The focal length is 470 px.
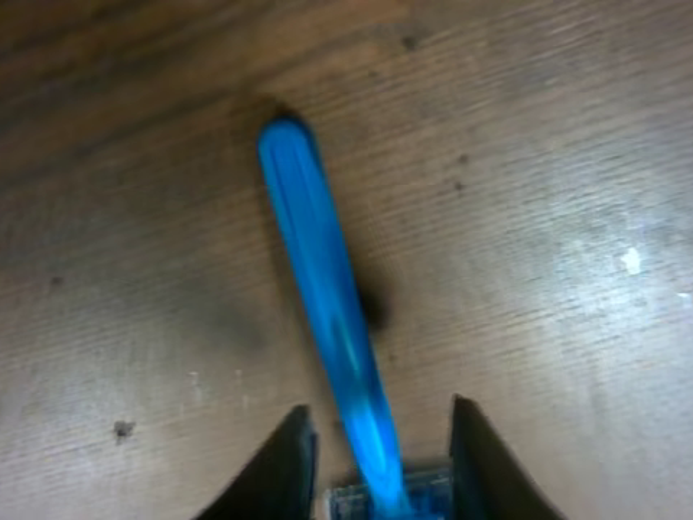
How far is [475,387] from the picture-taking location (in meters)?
0.12

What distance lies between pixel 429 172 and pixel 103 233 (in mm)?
70

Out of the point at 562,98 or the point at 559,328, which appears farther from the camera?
the point at 559,328

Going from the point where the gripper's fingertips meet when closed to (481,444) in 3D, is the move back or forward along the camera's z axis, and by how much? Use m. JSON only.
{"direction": "back", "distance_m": 0.022}

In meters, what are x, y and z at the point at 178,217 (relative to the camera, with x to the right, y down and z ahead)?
(-0.035, -0.009, 0.100)

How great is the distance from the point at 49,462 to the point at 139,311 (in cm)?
6.1

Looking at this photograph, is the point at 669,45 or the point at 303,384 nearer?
the point at 669,45

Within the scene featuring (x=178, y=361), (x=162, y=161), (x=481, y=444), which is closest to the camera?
(x=481, y=444)

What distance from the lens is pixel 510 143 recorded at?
9.3 cm

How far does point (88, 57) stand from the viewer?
0.09 m

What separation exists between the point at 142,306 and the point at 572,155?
100 mm

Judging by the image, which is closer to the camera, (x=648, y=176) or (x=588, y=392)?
(x=648, y=176)

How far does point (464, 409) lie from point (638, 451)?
81 millimetres

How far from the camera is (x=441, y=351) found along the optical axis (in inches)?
4.55

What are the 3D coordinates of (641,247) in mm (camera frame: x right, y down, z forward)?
(67, -3, 103)

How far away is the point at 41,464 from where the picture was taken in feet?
0.44

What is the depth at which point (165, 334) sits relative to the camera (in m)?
0.11

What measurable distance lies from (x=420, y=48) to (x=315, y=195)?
0.109ft

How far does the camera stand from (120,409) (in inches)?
4.87

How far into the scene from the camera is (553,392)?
12.2 centimetres

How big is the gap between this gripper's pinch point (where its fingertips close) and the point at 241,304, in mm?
40

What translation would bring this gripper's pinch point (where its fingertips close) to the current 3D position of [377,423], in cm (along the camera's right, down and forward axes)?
(0.4, 0.2, 1.1)

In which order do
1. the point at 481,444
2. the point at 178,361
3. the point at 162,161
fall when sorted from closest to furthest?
the point at 481,444 → the point at 162,161 → the point at 178,361

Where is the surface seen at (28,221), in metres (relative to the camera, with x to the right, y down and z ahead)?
(-0.067, -0.008, 0.100)

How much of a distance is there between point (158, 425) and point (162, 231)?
57 millimetres

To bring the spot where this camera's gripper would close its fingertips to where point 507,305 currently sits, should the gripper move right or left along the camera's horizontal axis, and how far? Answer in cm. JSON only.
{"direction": "right", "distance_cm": 3.5}

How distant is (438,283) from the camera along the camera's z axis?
0.11m
